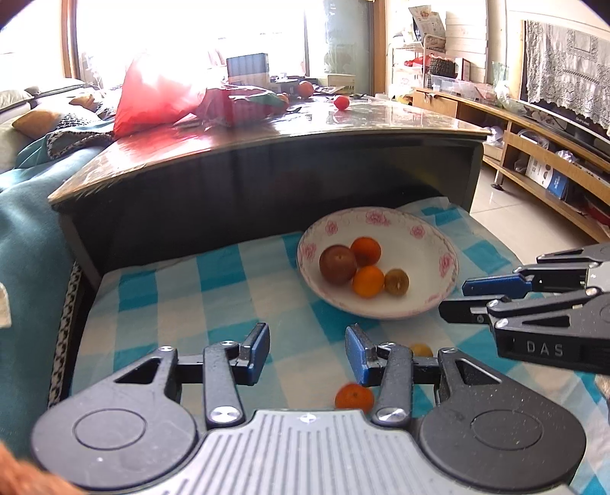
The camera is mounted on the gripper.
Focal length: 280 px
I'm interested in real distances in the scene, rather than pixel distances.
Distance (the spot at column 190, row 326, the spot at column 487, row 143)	151.6 cm
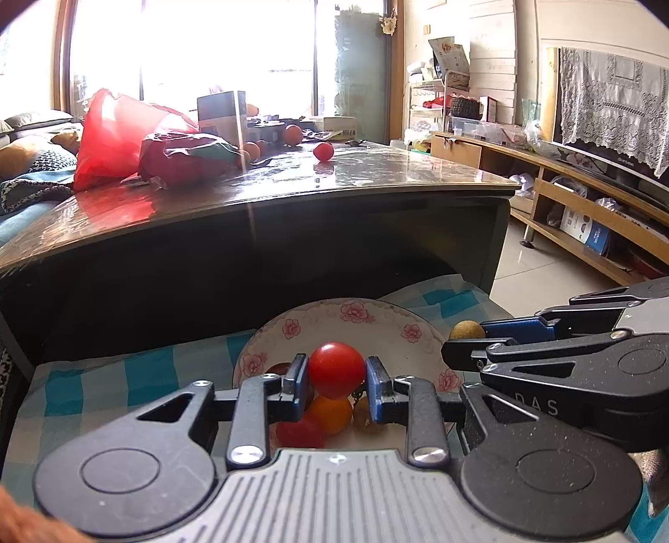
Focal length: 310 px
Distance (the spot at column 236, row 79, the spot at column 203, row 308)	253.3 cm
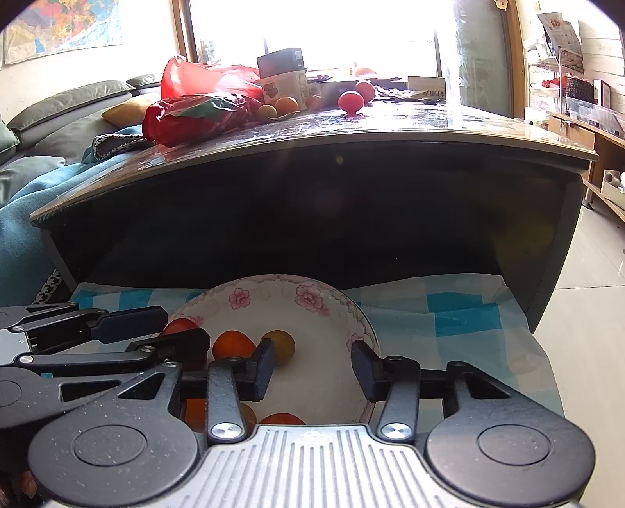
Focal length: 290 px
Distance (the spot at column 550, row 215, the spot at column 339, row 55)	254.6 cm
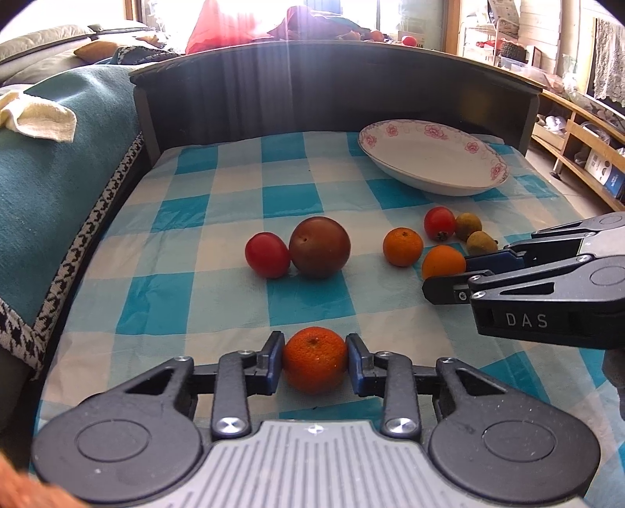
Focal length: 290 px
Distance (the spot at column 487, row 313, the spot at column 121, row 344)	21.7 cm
